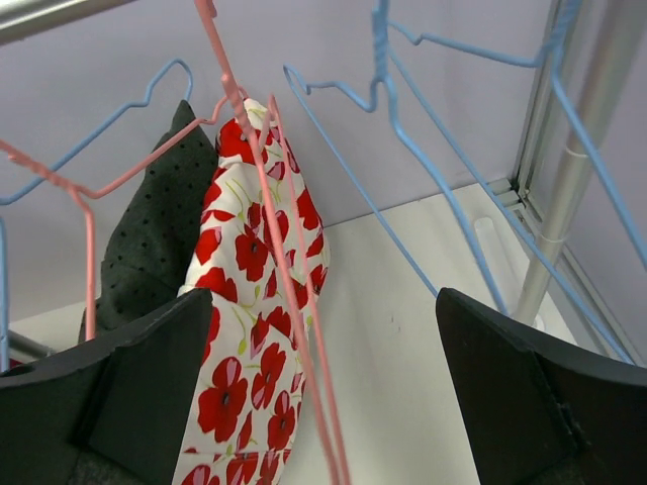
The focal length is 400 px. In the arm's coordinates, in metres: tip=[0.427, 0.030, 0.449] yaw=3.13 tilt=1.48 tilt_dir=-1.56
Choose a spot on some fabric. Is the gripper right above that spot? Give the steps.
Fabric: at (246, 408)
Where the gripper would land: (407, 453)
Gap right in the picture ~ -0.118 m
Gap up in the picture ~ 0.010 m
Picture right, in the arm's axes = (cos(yaw), sin(yaw)) = (cos(3.13), sin(3.13)) = (-1.000, 0.012)
Picture up, in the arm's axes = (-sin(yaw), cos(yaw)) = (-0.012, -1.000)
Move = gap right * picture right + gap up * picture up = -0.118 * (-1.000, 0.012) + 0.010 * (-0.012, -1.000) = (0.118, -0.011) m
Goal = tip + move = (0.427, 0.030) + (0.118, -0.011) = (0.545, 0.019) m
Length of the move = sqrt(0.118**2 + (-0.011)**2) = 0.119 m
Lined up (within 0.02 m)? 0.119 >= 0.02, so no
